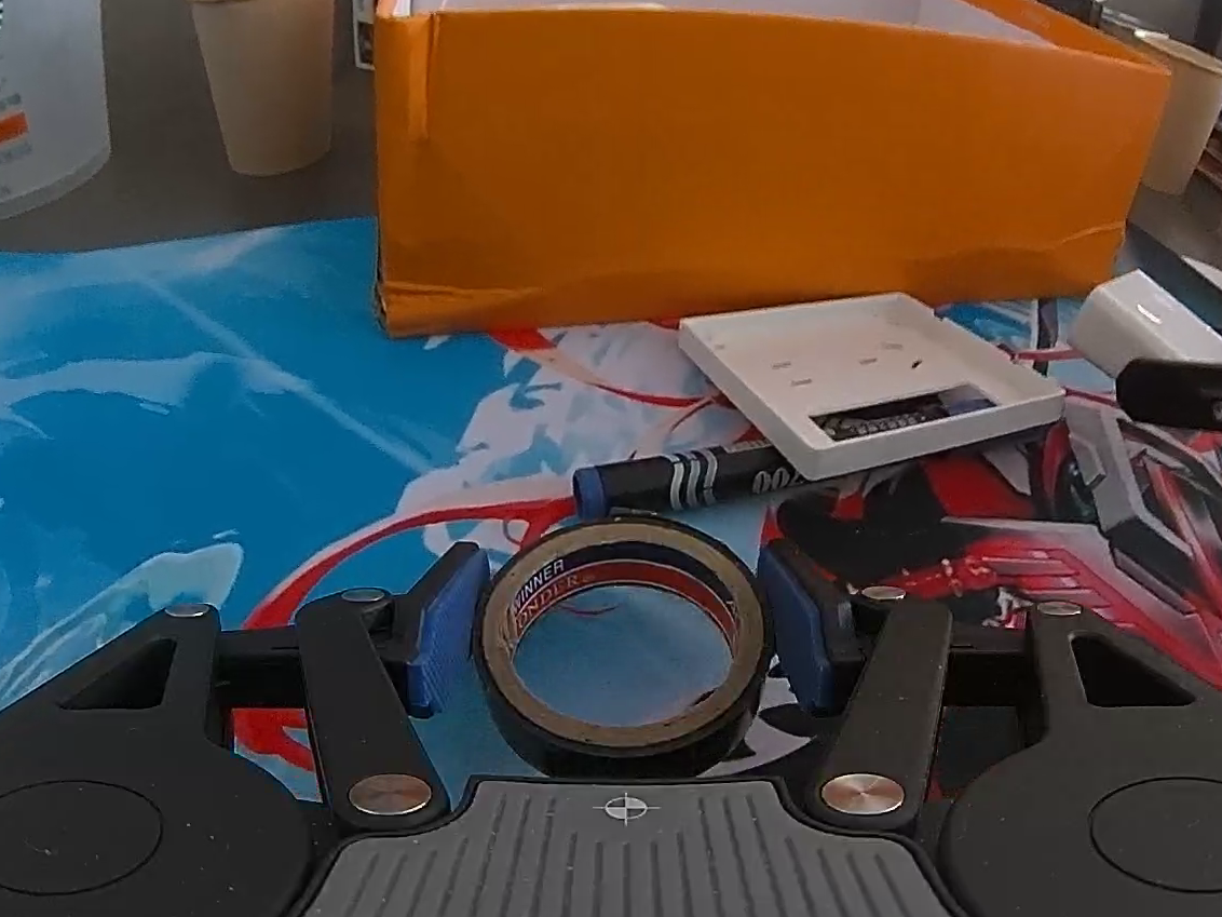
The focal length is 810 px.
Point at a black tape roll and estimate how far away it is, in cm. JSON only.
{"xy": [629, 551], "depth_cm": 14.0}
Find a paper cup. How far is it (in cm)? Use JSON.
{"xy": [263, 24], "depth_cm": 30.1}
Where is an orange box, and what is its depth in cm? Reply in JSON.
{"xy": [618, 122], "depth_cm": 21.7}
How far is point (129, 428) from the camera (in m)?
0.204
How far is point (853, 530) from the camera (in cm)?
19.5
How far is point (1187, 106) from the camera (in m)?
0.393
